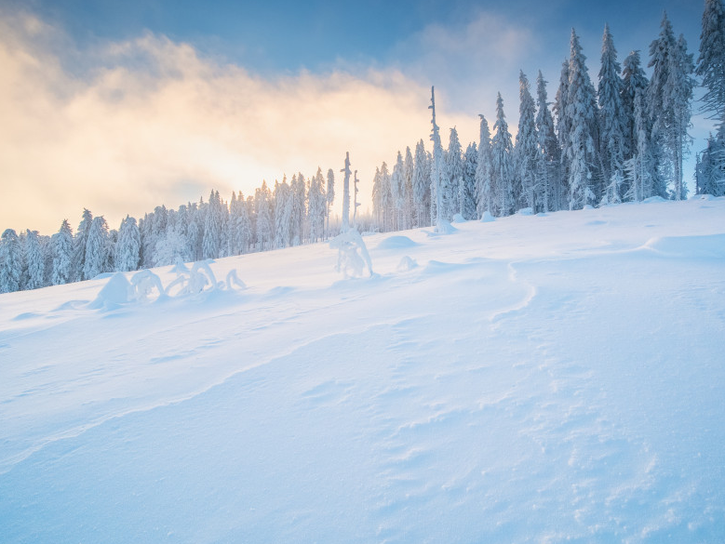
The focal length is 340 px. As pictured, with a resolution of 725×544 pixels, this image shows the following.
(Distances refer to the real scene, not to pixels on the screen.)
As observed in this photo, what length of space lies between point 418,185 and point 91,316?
45784 millimetres

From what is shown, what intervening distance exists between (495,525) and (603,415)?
1.02 m

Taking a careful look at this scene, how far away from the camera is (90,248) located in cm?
4767

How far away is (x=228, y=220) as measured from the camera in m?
64.2

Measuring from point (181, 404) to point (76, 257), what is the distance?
60.3 meters

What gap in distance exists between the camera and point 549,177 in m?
28.8

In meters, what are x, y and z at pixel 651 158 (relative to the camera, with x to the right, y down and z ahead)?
(19.80, -7.83, 21.31)

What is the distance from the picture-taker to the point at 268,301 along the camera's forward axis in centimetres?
586

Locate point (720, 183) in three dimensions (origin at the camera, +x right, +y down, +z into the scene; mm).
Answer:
(25716, -6391, 22066)

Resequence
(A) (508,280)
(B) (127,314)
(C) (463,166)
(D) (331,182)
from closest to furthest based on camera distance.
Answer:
1. (A) (508,280)
2. (B) (127,314)
3. (C) (463,166)
4. (D) (331,182)

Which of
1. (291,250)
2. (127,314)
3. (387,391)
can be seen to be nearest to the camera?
(387,391)

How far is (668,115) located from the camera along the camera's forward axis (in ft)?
62.4

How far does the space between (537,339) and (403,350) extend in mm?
1183

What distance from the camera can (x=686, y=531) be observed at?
134 cm

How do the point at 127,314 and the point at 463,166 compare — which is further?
the point at 463,166

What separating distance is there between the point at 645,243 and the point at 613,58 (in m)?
25.4

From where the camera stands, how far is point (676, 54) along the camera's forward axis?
1799cm

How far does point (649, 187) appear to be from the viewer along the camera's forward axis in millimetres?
21290

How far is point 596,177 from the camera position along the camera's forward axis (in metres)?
24.3

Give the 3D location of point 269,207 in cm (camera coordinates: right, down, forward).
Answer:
(-1803, -1303, 6724)

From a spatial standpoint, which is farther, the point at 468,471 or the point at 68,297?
the point at 68,297

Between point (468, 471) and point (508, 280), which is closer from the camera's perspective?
point (468, 471)

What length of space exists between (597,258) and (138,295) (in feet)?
28.9
